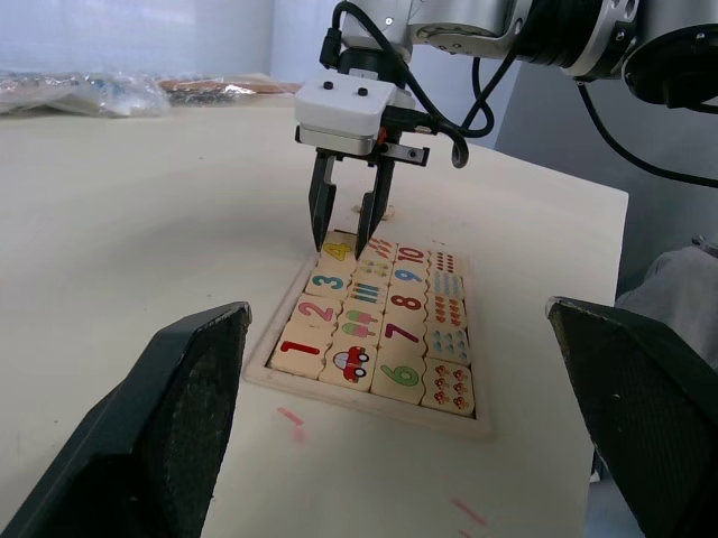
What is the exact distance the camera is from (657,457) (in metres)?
0.07

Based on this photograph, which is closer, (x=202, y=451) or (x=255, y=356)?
(x=202, y=451)

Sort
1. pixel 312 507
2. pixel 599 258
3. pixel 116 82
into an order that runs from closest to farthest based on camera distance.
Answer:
pixel 312 507 → pixel 599 258 → pixel 116 82

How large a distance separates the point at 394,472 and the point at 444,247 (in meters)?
0.25

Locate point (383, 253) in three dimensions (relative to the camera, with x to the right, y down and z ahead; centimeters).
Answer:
(2.0, -1.0, 36.2)

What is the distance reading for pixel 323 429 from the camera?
0.670 feet

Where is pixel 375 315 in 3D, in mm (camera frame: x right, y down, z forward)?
(10, 32, 286)

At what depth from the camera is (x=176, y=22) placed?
3.004ft

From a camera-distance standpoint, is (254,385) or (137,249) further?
(137,249)

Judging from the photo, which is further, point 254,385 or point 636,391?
point 254,385

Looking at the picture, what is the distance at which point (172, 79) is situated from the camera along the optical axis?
0.71 m

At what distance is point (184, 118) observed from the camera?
0.60 m

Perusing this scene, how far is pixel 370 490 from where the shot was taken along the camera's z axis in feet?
0.60

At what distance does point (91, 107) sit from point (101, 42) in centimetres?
37.8

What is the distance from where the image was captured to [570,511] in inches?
7.63

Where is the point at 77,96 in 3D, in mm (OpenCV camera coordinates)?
(-339, -204, 527)

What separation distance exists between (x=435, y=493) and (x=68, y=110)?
59.0 centimetres

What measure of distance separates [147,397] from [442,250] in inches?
13.89

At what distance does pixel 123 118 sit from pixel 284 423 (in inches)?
20.39

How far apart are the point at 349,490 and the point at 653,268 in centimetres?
75.2

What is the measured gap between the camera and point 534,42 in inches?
10.69

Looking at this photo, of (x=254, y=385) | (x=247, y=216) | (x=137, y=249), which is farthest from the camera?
(x=247, y=216)

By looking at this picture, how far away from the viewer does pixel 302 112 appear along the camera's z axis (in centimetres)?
23.5
